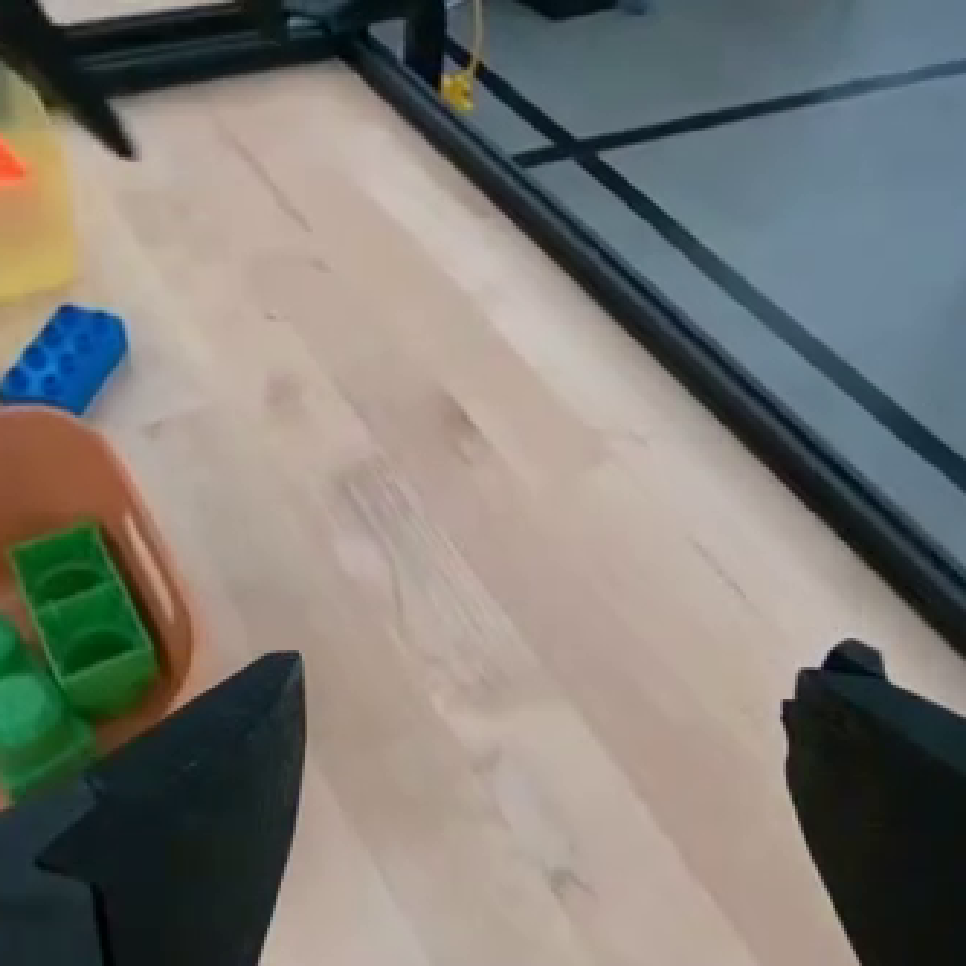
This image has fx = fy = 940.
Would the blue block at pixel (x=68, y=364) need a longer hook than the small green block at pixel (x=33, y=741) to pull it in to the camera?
yes
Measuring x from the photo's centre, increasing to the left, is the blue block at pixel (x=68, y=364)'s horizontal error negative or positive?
positive
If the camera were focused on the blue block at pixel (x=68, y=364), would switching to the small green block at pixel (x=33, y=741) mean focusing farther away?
no
